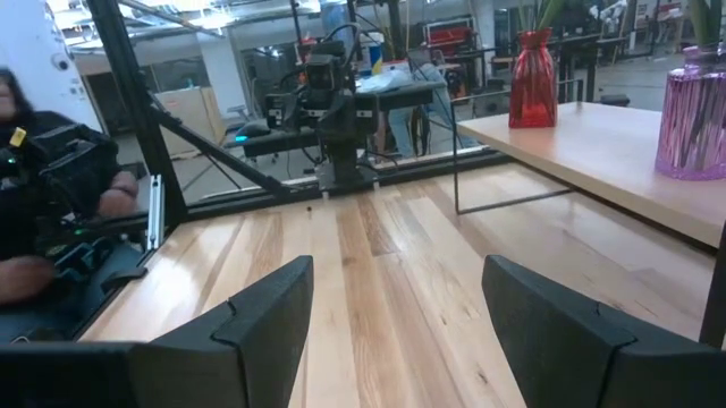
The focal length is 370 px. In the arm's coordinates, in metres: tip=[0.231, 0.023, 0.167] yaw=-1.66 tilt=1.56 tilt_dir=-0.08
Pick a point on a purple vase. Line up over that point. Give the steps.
Purple vase: at (692, 142)
Going straight down, the gripper lands: below the image
Error right in the image ≈ 0.203 m
Error up in the image ≈ 0.144 m
Image right, in the arm's axes = (cos(yaw), sin(yaw)) = (cos(-1.66), sin(-1.66)) = (-0.089, -0.996)
Image up, in the arm's axes = (-sin(yaw), cos(yaw)) = (0.996, -0.089)
Move = error right × image right + error up × image up = 0.203 × (-0.089, -0.996) + 0.144 × (0.996, -0.089) = (0.125, -0.215) m
New position = tip + move = (0.231, 0.023) + (0.125, -0.215) = (0.356, -0.192) m
Length of the move = √(0.125² + (-0.215)²) = 0.249 m
Already lined up (within 0.02 m)? 0.249 ≥ 0.02, so no
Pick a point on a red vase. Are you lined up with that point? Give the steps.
Red vase: at (533, 101)
Going straight down, the gripper lands: below the image
Error right in the image ≈ 0.194 m
Error up in the image ≈ 0.369 m
Image right, in the arm's axes = (cos(yaw), sin(yaw)) = (cos(-1.66), sin(-1.66)) = (-0.089, -0.996)
Image up, in the arm's axes = (-sin(yaw), cos(yaw)) = (0.996, -0.089)
Move = error right × image right + error up × image up = 0.194 × (-0.089, -0.996) + 0.369 × (0.996, -0.089) = (0.350, -0.226) m
New position = tip + move = (0.231, 0.023) + (0.350, -0.226) = (0.581, -0.203) m
Length of the move = √(0.350² + (-0.226)²) = 0.417 m
Lined up (within 0.02 m)? 0.417 ≥ 0.02, so no
